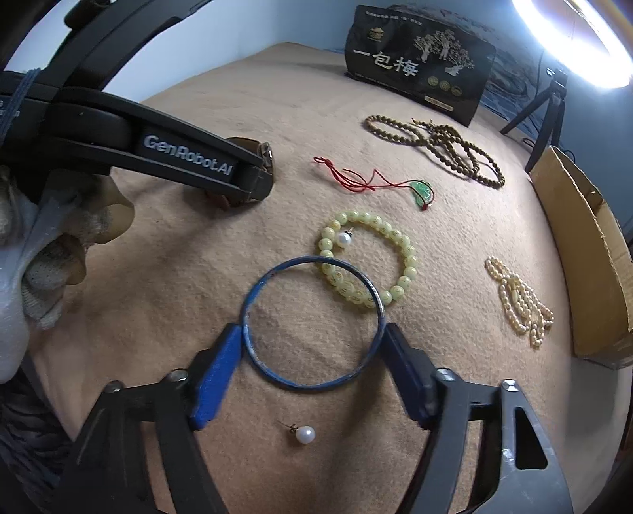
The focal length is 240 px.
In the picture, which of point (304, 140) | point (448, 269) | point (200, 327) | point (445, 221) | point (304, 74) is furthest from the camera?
point (304, 74)

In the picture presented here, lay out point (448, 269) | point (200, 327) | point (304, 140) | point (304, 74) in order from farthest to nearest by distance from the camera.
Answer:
point (304, 74), point (304, 140), point (448, 269), point (200, 327)

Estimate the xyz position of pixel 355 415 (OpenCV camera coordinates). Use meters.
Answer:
(0.020, 0.069, 0.094)

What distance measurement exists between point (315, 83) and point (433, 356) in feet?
1.205

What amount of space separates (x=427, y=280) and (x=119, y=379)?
0.187 metres

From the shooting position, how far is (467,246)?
0.476 ft

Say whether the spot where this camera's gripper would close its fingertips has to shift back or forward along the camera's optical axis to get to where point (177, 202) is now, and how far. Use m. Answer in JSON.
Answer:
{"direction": "forward", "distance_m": 0.026}

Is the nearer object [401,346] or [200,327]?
[401,346]

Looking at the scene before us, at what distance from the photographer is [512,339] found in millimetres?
111

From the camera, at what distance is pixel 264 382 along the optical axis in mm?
102

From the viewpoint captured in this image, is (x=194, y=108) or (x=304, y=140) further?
(x=194, y=108)

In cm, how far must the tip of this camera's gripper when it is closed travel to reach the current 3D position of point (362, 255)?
5.0

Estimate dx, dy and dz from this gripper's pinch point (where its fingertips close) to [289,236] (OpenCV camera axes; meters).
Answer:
(-0.015, -0.052, 0.014)

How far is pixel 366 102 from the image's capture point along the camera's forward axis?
26.0 centimetres

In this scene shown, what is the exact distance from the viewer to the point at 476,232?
0.152m

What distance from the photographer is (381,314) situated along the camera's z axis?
4.59 inches

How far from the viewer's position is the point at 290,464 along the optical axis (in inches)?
3.18

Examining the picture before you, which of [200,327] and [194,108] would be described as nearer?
[200,327]

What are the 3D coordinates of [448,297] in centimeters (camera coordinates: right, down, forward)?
(7.9, 2.0, 12.5)

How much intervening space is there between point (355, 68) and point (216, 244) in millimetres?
385

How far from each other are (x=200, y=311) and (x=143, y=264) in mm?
56

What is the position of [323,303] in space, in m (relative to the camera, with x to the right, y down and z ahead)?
(0.006, 0.021, 0.123)

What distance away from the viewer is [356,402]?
0.097 meters

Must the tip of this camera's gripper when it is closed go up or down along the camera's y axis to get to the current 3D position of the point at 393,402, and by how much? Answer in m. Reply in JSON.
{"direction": "down", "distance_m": 0.029}

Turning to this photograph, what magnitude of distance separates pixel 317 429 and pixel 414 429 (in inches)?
1.86

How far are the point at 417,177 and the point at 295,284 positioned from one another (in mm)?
136

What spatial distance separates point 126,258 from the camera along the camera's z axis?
130mm
